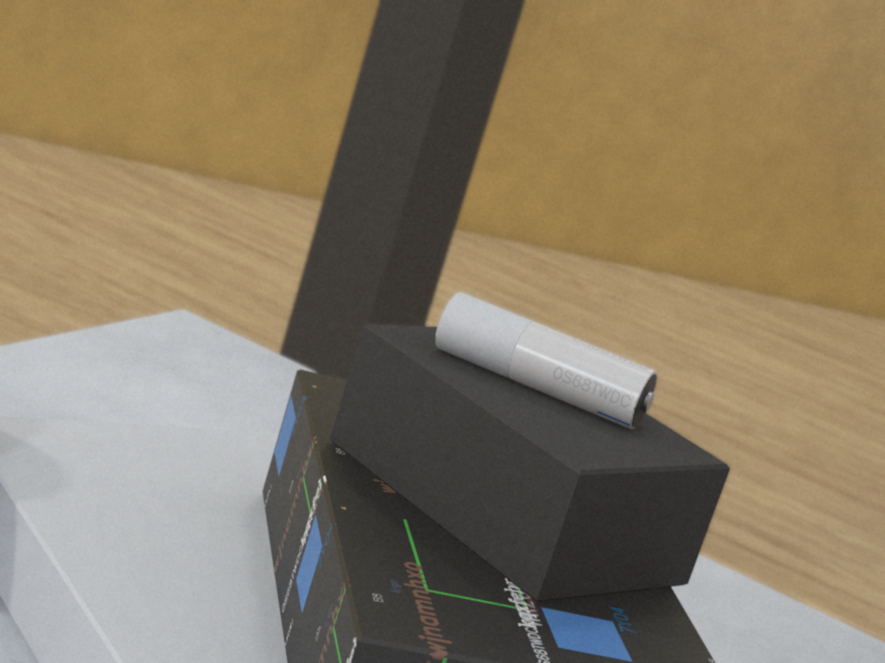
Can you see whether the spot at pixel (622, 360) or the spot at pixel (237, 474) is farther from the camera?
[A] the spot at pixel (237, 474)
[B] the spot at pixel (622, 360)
[A]
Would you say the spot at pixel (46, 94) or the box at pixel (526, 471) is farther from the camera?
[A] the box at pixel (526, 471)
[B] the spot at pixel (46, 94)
[B]
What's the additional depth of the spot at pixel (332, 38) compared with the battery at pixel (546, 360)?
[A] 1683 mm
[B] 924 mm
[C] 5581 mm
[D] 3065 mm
[D]
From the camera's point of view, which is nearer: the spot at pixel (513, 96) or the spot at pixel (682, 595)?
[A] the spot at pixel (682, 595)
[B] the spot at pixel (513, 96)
[A]
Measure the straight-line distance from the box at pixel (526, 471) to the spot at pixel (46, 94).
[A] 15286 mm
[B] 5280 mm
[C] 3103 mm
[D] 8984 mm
[C]
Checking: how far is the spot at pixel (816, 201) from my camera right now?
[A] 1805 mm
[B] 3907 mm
[B]
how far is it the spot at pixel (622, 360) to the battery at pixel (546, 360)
17 mm.
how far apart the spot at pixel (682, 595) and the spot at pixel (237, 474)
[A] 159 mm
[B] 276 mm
[A]
